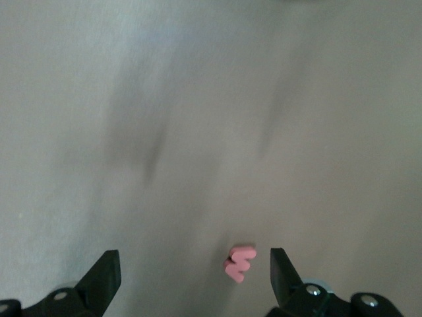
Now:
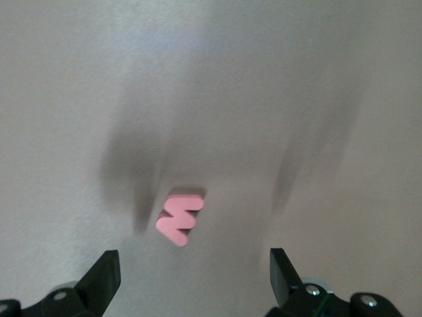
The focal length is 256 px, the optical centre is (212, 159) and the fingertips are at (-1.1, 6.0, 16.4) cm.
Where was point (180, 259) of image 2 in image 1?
[237, 290]
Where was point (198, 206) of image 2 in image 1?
[252, 255]
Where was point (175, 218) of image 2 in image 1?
[238, 264]
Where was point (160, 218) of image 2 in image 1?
[228, 264]
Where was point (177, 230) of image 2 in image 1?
[238, 272]
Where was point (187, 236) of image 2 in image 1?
[244, 276]
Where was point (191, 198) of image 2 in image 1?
[249, 250]
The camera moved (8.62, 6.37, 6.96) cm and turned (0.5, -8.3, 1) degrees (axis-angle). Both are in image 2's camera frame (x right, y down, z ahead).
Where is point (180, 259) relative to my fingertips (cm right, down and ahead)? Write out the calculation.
Match in image 1: (237, 290)
Lens distortion: small
Without the rotation = (237, 290) rotated by (-0.5, 8.3, -1) degrees = (278, 295)
Shift in x = 278 − 180 = 98 px
Pixels from centre = 278 − 212 = 66 px
Depth = (focal length × move right − pixels from centre × move ahead) ÷ shift = (256 × 8.62 − 66 × 6.96) ÷ 98 = (2206.72 − 459.36) ÷ 98 = 1747.36 ÷ 98 = 17.8 cm
Right of the camera = (x − centre x) × depth ÷ focal length = (180 − 212) × 17.8 ÷ 256 = -2.2 cm
Down from the camera = (y − centre y) × depth ÷ focal length = (259 − 159) × 17.8 ÷ 256 = 7.0 cm
From the fingertips = (right, down, depth) − fingertips = (-2.2, 7.0, 17.8) − (-1.1, 6.0, 16.4) = (-1.1, 1.0, 1.4) cm
If I closed now, would that point be between the fingertips? maybe
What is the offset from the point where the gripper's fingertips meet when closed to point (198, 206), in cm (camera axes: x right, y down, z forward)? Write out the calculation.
Match in image 1: (252, 255)
Lens distortion: small
Without the rotation = (252, 255) rotated by (-0.5, 8.3, -1) degrees = (293, 260)
Shift in x = 293 − 198 = 95 px
Pixels from centre = 293 − 212 = 81 px
Depth = (focal length × move right − pixels from centre × move ahead) ÷ shift = (256 × 8.62 − 81 × 6.96) ÷ 95 = (2206.72 − 563.76) ÷ 95 = 1642.96 ÷ 95 = 17.3 cm
Right of the camera = (x − centre x) × depth ÷ focal length = (198 − 212) × 17.3 ÷ 256 = -0.9 cm
Down from the camera = (y − centre y) × depth ÷ focal length = (206 − 159) × 17.3 ÷ 256 = 3.2 cm
From the fingertips = (right, down, depth) − fingertips = (-0.9, 3.2, 17.3) − (-1.1, 6.0, 16.4) = (0.2, -2.8, 0.9) cm
If I closed now, would that point be between the fingertips? no
